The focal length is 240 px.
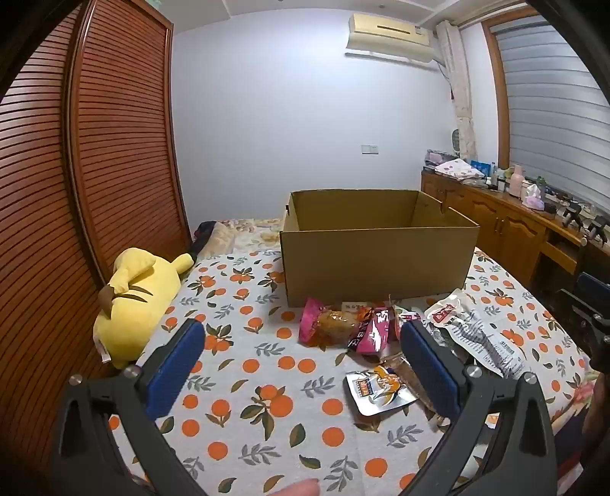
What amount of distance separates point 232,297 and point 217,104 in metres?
2.091

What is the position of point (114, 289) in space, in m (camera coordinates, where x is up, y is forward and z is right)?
(-0.089, 0.434, -0.464)

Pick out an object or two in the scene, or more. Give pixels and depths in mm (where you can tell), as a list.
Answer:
- red label (444, 310): 267 mm
- bed (267, 420): 187 mm
- louvred wooden wardrobe (95, 153)
- yellow plush toy (134, 305): 429 mm
- pink snack packet (343, 328): 268 mm
- wooden cabinet (515, 229)

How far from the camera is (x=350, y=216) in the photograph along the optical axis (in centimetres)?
51.7

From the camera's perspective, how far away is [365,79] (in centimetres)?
170.3

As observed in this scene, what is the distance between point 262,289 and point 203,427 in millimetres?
251

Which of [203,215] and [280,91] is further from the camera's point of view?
[203,215]

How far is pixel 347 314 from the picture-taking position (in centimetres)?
28.3

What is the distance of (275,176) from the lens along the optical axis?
2.101 m

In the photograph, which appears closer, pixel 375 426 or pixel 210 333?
pixel 375 426

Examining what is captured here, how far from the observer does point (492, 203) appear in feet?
3.938

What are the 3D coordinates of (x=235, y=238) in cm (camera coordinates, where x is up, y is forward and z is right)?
(8.2, 124.3, -36.9)

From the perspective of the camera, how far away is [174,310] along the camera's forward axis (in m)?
0.341

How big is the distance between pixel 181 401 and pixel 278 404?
0.111 metres

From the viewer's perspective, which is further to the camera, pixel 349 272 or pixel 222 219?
pixel 222 219

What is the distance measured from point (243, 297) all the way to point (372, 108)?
7.171ft

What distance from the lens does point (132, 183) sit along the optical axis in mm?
735

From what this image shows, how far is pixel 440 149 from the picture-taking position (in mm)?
2018
